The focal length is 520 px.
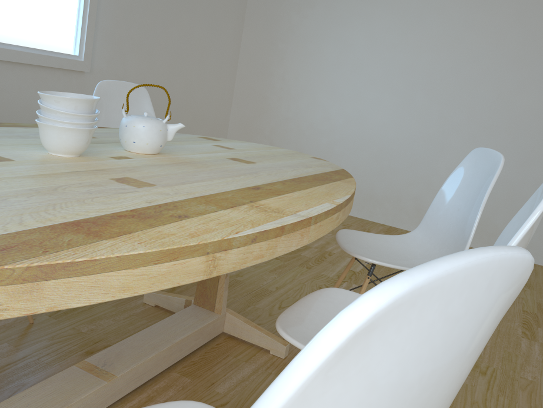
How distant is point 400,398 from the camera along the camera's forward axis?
330 millimetres

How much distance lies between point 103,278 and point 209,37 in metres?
4.06

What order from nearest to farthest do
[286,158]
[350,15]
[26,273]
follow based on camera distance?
[26,273]
[286,158]
[350,15]

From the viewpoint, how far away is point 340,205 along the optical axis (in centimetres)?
134

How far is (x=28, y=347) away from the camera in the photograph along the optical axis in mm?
1806

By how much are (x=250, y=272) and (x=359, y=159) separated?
2.08 metres

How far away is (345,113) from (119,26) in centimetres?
204

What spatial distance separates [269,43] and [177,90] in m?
1.09

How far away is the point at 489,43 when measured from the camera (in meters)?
3.97

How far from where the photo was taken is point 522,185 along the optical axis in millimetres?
4004

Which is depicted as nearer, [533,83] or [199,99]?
[533,83]

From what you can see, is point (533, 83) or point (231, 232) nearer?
point (231, 232)

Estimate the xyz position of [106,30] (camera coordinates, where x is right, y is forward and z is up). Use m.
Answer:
(-1.10, 3.42, 1.16)

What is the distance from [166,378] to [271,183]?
78 cm

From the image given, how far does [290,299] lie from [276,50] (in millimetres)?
2904

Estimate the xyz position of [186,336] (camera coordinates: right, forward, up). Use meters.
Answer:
(-0.30, 1.85, -0.46)

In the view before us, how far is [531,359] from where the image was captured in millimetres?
2347

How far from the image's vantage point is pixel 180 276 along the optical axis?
0.82 metres

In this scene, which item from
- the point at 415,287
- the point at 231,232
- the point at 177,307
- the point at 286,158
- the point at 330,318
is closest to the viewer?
the point at 415,287

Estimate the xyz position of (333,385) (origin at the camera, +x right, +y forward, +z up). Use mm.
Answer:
(33, 278, -94)

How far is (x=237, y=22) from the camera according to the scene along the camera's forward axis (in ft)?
15.7

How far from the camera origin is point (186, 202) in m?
1.07

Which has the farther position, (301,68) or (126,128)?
(301,68)
